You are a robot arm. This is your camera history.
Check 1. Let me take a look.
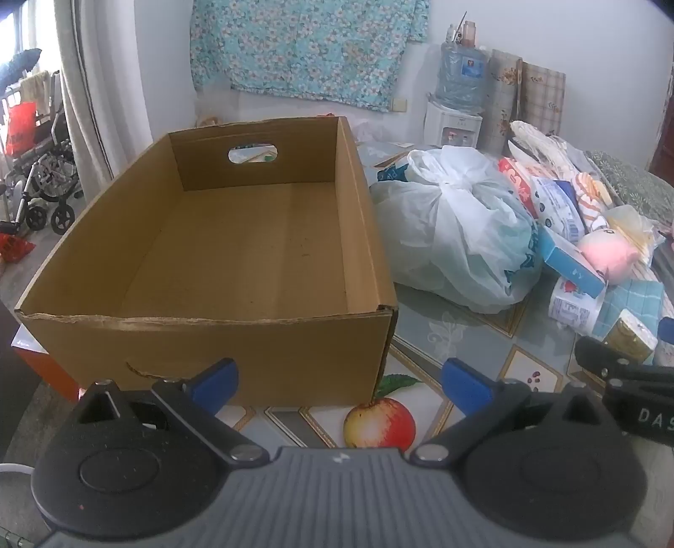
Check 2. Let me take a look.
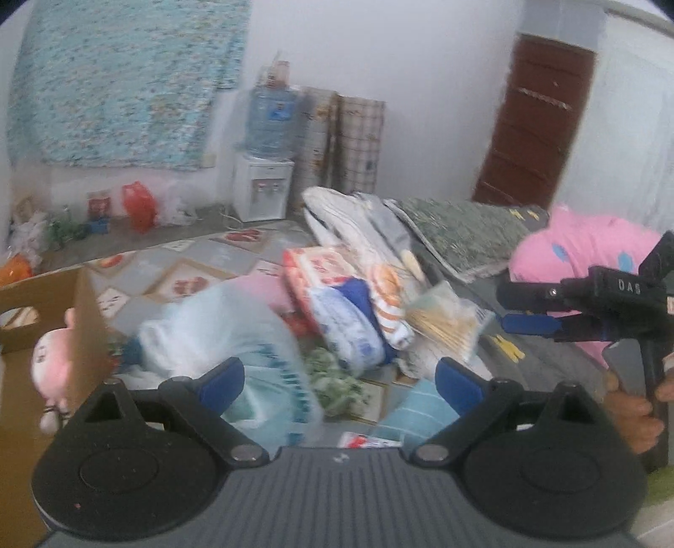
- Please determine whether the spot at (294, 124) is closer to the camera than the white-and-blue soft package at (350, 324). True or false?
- false
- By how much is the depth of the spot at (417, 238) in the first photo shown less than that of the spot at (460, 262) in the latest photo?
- 31.5 cm
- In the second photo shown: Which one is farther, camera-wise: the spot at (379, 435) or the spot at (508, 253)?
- the spot at (508, 253)
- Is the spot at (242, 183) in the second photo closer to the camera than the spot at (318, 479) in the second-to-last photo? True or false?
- false
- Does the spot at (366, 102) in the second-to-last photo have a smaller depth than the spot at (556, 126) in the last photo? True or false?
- true
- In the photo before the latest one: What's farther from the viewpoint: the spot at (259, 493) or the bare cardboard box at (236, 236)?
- the bare cardboard box at (236, 236)
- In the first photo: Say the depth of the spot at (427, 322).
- roughly 30.1 cm
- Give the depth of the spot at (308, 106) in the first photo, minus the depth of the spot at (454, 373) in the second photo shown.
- 152.0 cm
